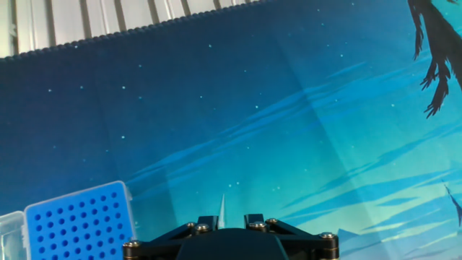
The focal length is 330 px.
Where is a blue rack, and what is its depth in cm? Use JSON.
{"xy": [79, 224], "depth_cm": 27.2}
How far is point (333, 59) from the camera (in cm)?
40.0
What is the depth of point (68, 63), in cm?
36.6
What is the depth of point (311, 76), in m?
0.388
